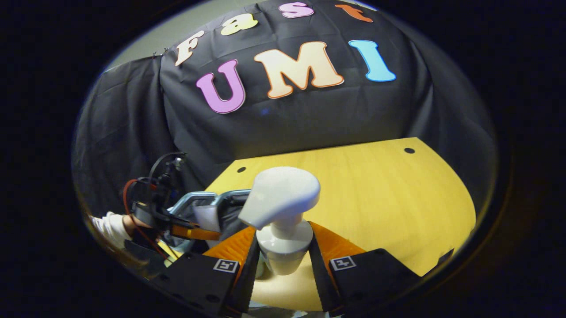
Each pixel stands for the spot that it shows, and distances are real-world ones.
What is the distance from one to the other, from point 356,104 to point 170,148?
113.8 cm

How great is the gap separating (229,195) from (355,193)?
0.427 m

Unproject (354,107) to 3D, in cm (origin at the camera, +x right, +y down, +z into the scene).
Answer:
(33.1, -29.6, 55.0)

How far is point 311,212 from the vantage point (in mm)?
382

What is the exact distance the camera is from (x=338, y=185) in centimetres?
44.8

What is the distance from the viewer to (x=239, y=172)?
755 mm

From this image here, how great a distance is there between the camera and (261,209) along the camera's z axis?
0.070m

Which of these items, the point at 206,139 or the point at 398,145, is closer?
the point at 398,145

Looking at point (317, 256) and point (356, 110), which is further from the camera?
point (356, 110)

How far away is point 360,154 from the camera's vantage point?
56.7cm

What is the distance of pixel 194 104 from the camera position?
0.682m

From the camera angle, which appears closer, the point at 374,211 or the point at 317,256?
the point at 317,256

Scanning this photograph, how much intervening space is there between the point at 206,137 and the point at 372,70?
1.027m

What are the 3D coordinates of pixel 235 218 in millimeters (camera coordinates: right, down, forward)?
(-155, 203, 410)

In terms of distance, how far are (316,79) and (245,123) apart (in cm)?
44.5

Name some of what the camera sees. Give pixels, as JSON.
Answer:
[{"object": "white sleeve", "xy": [108, 227]}, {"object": "white pump bottle", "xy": [283, 221]}]

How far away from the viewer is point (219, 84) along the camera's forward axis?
589 mm

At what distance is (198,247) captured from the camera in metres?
0.276
